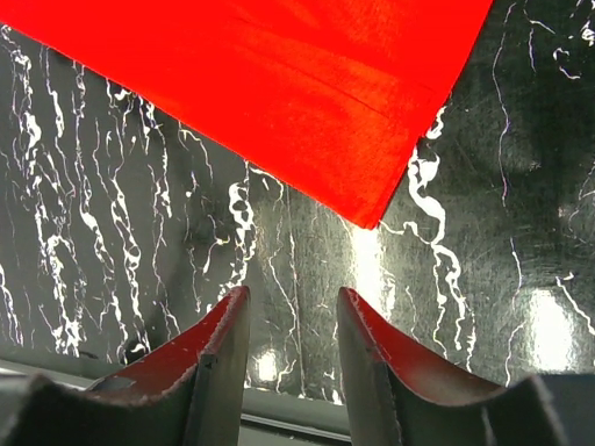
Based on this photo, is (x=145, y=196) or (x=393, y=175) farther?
(x=145, y=196)

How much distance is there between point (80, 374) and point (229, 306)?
55.3 cm

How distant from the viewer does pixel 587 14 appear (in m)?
0.280

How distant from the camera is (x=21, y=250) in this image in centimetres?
60.4

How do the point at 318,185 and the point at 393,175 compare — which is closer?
the point at 393,175

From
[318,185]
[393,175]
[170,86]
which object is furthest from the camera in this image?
[170,86]

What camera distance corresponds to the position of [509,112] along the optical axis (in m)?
0.306

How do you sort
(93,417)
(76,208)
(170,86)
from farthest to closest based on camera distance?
(76,208) > (170,86) > (93,417)

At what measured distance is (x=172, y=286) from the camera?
47.8 centimetres

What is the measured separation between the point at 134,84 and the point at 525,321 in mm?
412

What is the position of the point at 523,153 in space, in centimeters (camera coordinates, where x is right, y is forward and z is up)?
(15.2, 30.6, 4.6)

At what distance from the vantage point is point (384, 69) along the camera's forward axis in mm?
341

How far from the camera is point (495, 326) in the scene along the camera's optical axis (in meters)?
0.328

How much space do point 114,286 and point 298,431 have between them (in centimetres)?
26.6

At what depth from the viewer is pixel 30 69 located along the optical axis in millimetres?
543

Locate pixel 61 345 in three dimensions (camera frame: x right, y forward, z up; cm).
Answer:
(-31.3, 59.2, -16.2)

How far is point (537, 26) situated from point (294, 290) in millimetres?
269

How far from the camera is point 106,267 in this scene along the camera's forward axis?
0.526 meters

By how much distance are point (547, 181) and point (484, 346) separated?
12.7 centimetres

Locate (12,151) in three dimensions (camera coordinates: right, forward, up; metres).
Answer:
(-0.368, 0.585, 0.092)

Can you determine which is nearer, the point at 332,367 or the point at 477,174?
the point at 477,174

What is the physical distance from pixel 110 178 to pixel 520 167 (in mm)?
405

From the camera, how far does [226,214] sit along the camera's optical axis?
0.432 m
